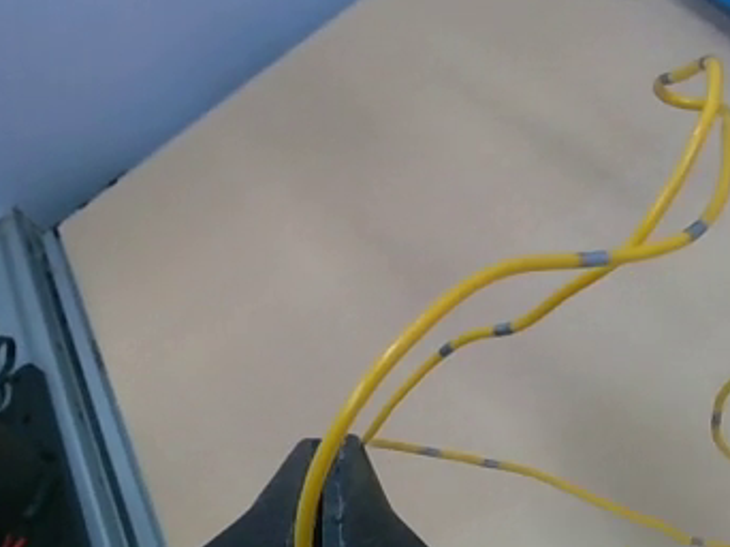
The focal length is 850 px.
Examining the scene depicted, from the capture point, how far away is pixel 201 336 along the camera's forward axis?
50.6cm

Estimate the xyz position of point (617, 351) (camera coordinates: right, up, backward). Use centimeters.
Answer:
(11.5, -3.6, -38.1)

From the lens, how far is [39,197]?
2.308 ft

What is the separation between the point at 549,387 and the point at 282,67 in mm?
369

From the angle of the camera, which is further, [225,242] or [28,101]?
[28,101]

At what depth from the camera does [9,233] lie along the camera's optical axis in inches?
26.31

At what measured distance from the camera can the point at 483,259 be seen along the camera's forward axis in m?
0.449

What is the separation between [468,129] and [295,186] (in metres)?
0.118

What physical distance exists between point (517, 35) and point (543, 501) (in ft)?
1.046

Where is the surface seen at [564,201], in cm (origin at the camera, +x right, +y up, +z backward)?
(10.5, 3.7, -44.9)

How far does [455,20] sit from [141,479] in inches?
14.39

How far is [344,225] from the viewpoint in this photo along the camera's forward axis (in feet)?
1.683

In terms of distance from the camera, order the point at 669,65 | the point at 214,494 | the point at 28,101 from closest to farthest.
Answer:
the point at 214,494 < the point at 669,65 < the point at 28,101

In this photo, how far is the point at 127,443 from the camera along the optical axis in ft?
1.585

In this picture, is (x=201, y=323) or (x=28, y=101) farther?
(x=28, y=101)

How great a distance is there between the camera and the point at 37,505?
45.6cm

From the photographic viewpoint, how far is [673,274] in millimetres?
394

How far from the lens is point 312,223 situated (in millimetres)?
527

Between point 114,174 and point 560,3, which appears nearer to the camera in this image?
point 560,3

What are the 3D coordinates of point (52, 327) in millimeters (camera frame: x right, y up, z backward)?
(-216, -38, -579)

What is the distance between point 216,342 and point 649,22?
317mm

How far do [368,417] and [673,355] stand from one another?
5.77 inches

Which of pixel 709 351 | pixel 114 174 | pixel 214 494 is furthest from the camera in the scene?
pixel 114 174
